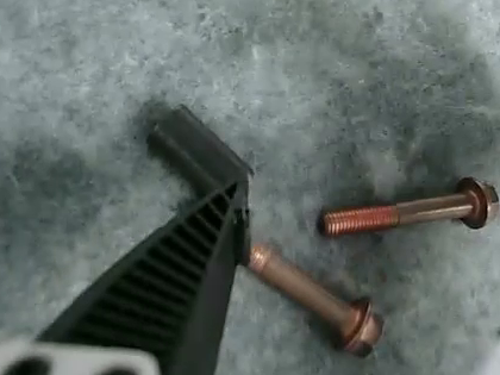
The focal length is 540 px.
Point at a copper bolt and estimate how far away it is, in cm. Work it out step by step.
Position in the image: (357, 324)
Endpoints: (260, 244), (376, 341)
Span in pixels = sqrt((376 - 260)^2 + (341 - 244)^2) = 151 px
Physical span ≈ 5.0 cm
Distance from the camera = focal length * physical span / span in pixels = 540 * 5.0 / 151 = 17.9 cm
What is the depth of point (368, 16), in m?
0.243
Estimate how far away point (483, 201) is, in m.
0.212
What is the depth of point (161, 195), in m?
0.184
